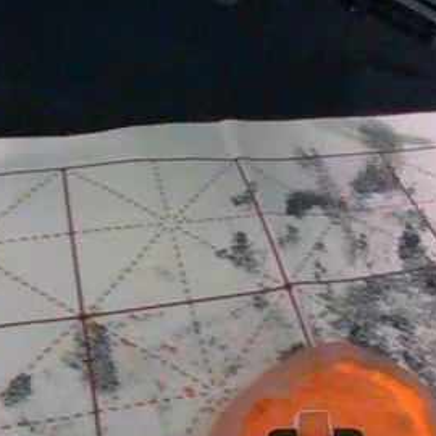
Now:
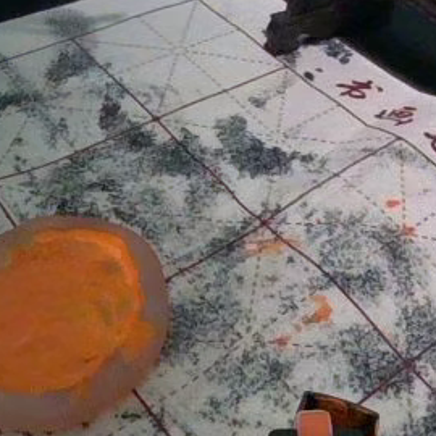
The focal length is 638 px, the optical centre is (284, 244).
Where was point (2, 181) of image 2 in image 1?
[302, 286]
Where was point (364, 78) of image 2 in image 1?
out of view
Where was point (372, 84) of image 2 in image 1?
out of view
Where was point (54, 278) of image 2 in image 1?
[348, 417]
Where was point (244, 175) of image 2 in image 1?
out of view
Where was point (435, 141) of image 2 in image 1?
out of view
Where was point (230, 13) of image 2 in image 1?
out of view
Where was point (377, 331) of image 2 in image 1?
out of view
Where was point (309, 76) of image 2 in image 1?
out of view
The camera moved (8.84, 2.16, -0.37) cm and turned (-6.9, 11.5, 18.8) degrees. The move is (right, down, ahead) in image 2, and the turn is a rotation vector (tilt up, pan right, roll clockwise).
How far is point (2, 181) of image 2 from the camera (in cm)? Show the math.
Same point in image 1: (302, 286)
Lens distortion: small
Without the rotation = (302, 286) rotated by (6.9, -11.5, -18.8) degrees = (175, 223)
Shift in x = 175 - 2 = 173 px
Pixels from centre = 175 - 284 = -109 px
Depth = (focal length * move right - pixels from centre * move ahead) / shift = (638 * 8.84 - (-109) * (-0.37)) / 173 = (5639.92 - 40.33) / 173 = 5599.59 / 173 = 32.4 cm
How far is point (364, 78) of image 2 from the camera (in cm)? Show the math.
Same point in image 1: out of view, so can't triangulate
Depth by eye ≈ 40.7 cm
